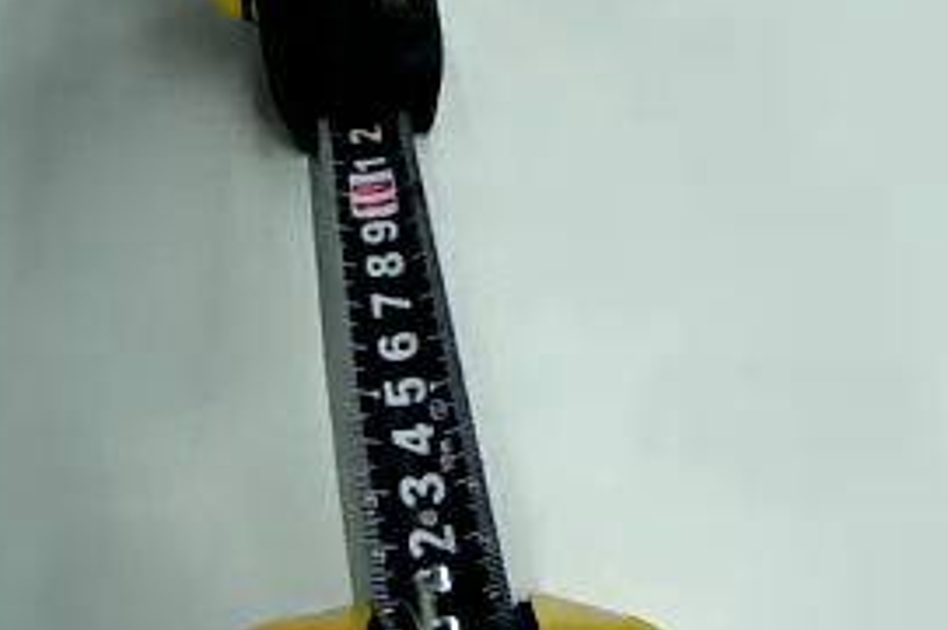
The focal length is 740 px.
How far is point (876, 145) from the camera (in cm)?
19.1
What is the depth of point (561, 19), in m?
0.224
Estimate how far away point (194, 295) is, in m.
0.169
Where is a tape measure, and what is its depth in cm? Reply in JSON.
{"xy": [411, 467], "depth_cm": 12.9}
